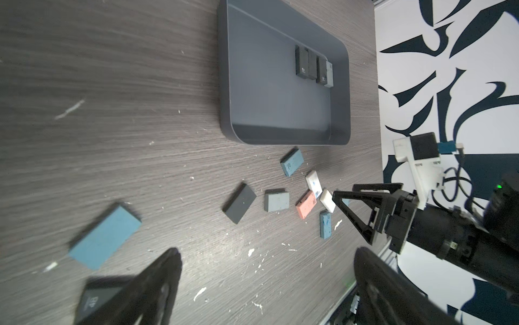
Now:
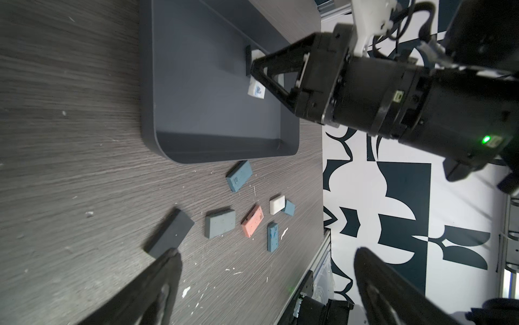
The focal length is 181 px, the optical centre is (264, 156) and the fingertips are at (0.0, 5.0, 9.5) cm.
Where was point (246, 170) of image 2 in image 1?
[298, 158]
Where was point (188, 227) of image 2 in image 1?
[251, 199]
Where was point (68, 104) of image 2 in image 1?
[181, 106]
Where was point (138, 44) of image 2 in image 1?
[218, 62]
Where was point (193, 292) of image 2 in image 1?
[256, 255]
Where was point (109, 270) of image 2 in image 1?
[202, 220]
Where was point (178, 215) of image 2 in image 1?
[244, 188]
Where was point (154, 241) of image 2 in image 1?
[228, 205]
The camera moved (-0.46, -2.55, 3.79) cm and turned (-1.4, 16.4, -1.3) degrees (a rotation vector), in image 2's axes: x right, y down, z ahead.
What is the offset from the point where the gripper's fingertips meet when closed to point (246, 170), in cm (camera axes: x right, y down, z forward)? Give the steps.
Same point in image 1: (298, 158)
Lens distortion: small
With the camera's turn undone = (298, 158) rotated by (1.4, -16.4, 1.3) degrees = (246, 154)
Disparity in y = 154 - 170 = -16 px
Pixels from centre = 154 - 156 = -2 px
Depth = (focal length × move down - pixels from centre × move ahead) / disparity = (181 × (-2.55) - (-2) × 3.79) / (-16) = (-461.55 - (-7.58)) / (-16) = -453.97 / (-16) = 28.4 cm
Right of the camera ≈ -2.7 cm
Down from the camera ≈ 2.0 cm
From the fingertips = (right, down, depth) - fingertips = (-2.7, 2.0, 28.4) - (0.0, 5.0, 9.5) = (-2.7, -3.0, 18.9) cm
Between the fingers? no
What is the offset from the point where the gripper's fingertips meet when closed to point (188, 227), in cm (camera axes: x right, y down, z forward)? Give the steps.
Same point in image 1: (251, 199)
Lens distortion: small
With the camera's turn undone = (251, 199) rotated by (1.4, -16.4, 1.3) degrees = (196, 196)
Disparity in y = 196 - 227 = -31 px
Pixels from centre = 196 - 156 = 40 px
Depth = (focal length × move down - pixels from centre × move ahead) / disparity = (181 × (-2.55) - 40 × 3.79) / (-31) = (-461.55 - 151.6) / (-31) = -613.15 / (-31) = 19.8 cm
Right of the camera ≈ -8.3 cm
Down from the camera ≈ 7.3 cm
From the fingertips = (right, down, depth) - fingertips = (-8.3, 7.3, 19.8) - (0.0, 5.0, 9.5) = (-8.3, 2.3, 10.3) cm
Between the fingers? no
